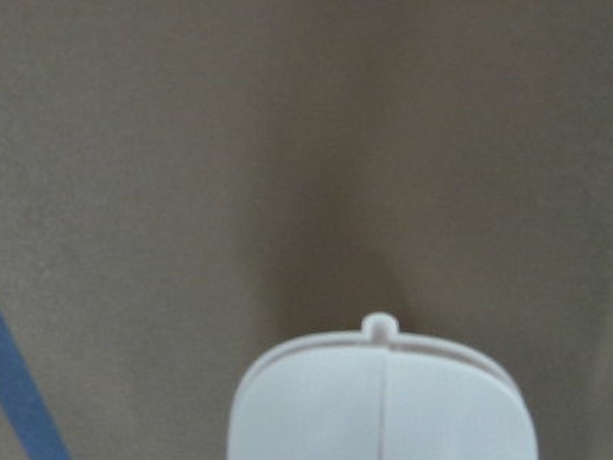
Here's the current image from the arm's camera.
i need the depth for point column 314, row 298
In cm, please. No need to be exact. 14 cm
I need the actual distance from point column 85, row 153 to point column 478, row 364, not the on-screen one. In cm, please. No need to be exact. 8 cm
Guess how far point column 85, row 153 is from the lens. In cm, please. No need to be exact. 12 cm
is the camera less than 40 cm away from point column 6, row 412 Yes
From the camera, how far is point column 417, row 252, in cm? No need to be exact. 13 cm
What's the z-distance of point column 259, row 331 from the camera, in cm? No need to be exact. 14 cm
